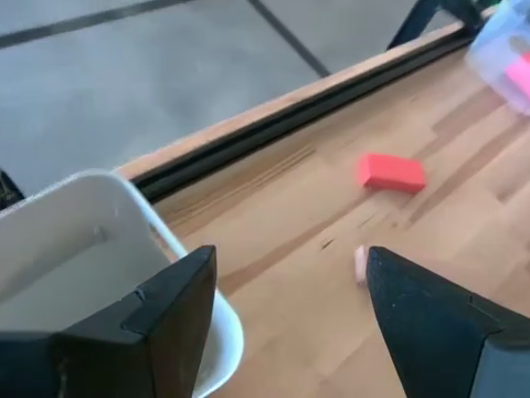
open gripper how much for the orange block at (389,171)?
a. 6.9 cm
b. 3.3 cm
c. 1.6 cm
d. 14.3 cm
b
